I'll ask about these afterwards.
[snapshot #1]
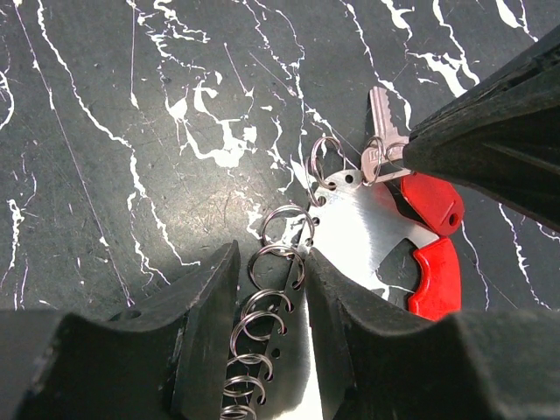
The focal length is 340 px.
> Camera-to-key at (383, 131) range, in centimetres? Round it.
17
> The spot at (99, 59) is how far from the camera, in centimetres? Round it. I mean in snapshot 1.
15
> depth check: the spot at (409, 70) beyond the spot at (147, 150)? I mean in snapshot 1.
yes
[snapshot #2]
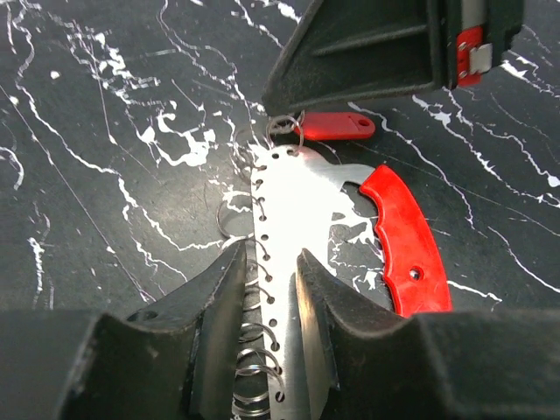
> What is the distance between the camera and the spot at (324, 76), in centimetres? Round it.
15
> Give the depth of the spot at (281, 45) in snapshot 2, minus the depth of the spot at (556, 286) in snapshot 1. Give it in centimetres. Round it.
4
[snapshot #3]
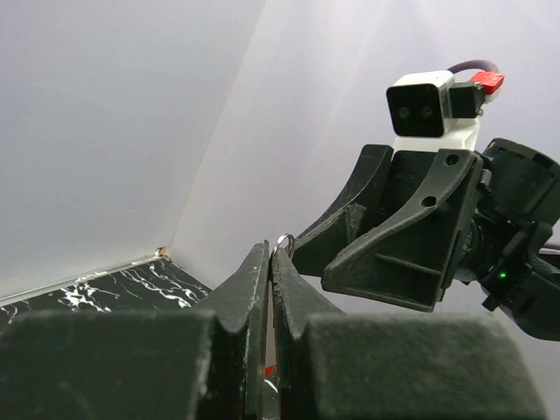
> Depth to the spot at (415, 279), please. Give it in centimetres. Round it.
21
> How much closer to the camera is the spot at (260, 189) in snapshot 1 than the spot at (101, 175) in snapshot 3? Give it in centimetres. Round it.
42
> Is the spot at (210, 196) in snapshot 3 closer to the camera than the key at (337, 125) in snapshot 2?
no
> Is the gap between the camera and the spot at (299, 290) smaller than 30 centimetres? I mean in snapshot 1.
yes
